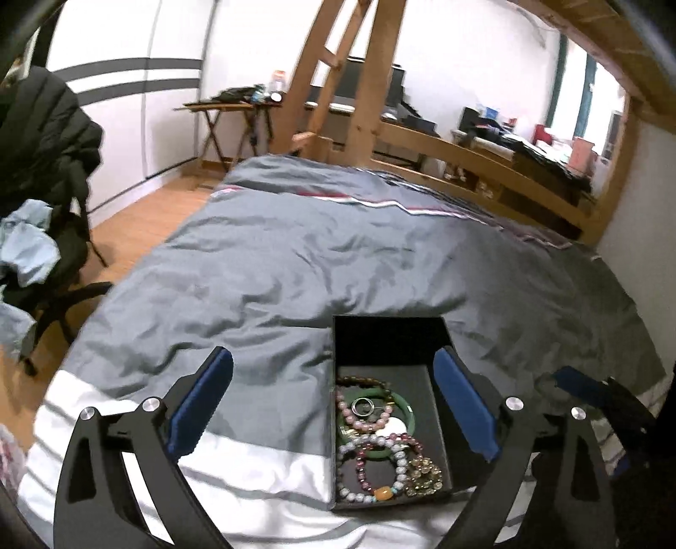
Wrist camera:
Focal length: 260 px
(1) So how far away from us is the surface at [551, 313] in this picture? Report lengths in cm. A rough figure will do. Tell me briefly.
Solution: That's 39 centimeters.
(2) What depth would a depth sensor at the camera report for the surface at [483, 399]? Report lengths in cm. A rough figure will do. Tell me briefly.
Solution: 7 centimeters.
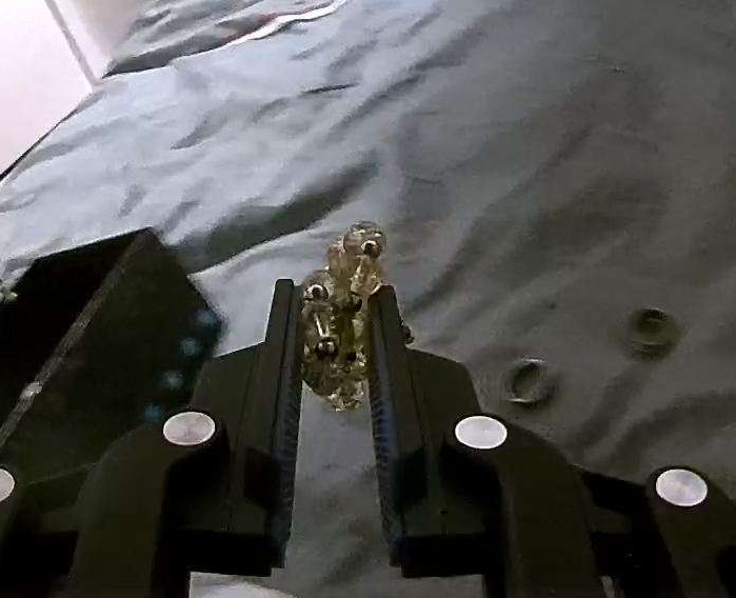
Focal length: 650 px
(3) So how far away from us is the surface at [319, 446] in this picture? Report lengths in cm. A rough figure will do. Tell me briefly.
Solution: That's 27 centimeters.
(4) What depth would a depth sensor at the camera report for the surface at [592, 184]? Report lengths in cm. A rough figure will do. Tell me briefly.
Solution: 31 centimeters.
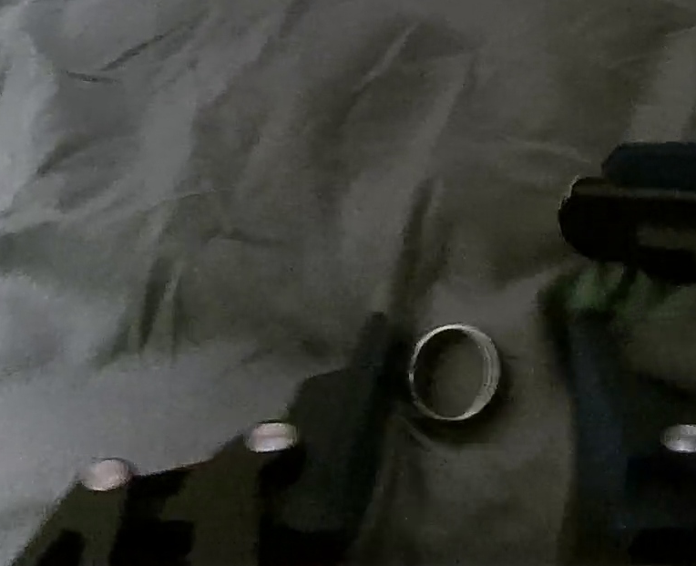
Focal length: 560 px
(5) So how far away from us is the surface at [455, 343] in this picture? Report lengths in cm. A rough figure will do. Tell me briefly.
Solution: That's 11 centimeters.
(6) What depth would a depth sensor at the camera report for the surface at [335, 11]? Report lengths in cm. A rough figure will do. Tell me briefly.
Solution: 17 centimeters.
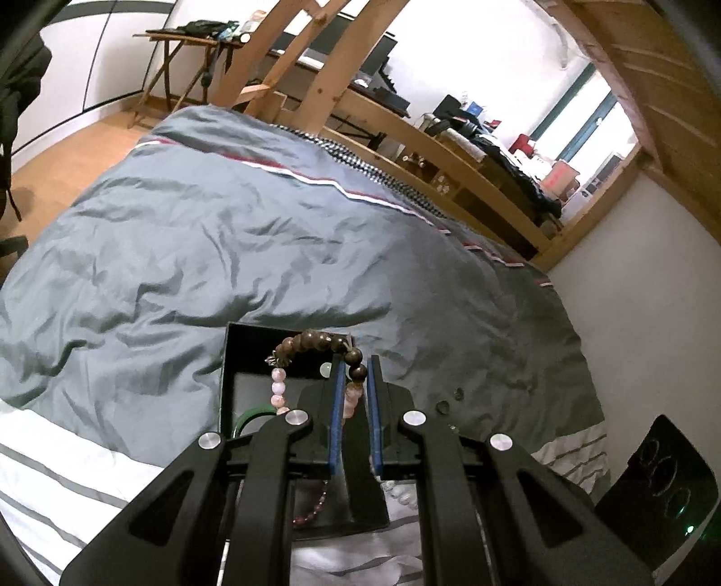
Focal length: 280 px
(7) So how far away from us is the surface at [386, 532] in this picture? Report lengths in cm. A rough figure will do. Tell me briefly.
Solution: That's 20 centimeters.
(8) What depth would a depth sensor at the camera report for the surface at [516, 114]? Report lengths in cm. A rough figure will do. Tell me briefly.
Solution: 143 centimeters.
